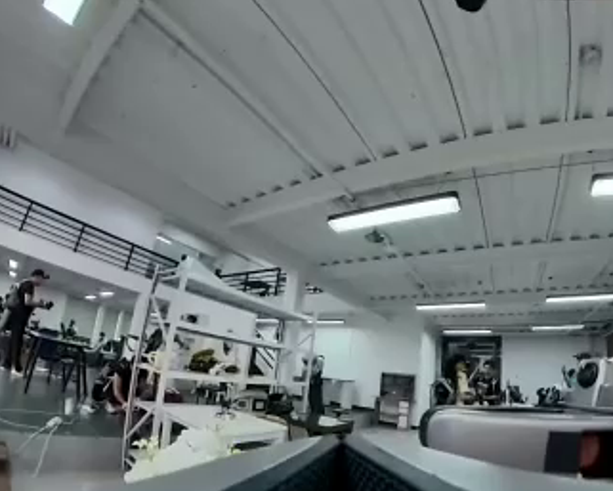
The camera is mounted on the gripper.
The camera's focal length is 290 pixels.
What's the camera depth reading for the point at [592, 260]?
284 cm
What's the camera depth reading for the point at [92, 125]?
233 cm
What's the camera depth reading for the point at [482, 341]?
466 cm
What's the camera depth reading for the point at [335, 356]?
500 cm
What's the camera depth reading for the point at [440, 205]?
212 cm
What's the camera depth reading for the point at [81, 352]?
348 cm
The point at [314, 190] is how far from the camera?
268 cm
What's the straight distance from the point at [592, 260] over to the point at [81, 352]?
730 cm
